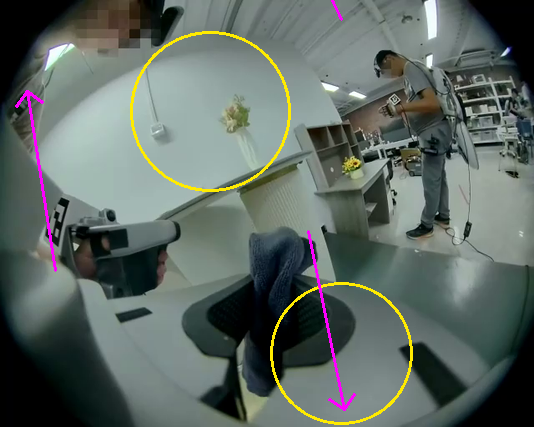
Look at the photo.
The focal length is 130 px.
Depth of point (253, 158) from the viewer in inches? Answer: Depth: 19.2 inches.
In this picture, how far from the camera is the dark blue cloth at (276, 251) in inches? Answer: I'd say 3.7 inches.
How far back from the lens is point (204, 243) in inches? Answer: Maybe 30.7 inches.
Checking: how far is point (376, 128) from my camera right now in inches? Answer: I'd estimate 128.2 inches.
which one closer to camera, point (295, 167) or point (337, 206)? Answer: Point (295, 167), I think.
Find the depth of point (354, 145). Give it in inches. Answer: 49.0 inches.
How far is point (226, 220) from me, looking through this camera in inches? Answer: Around 32.9 inches.
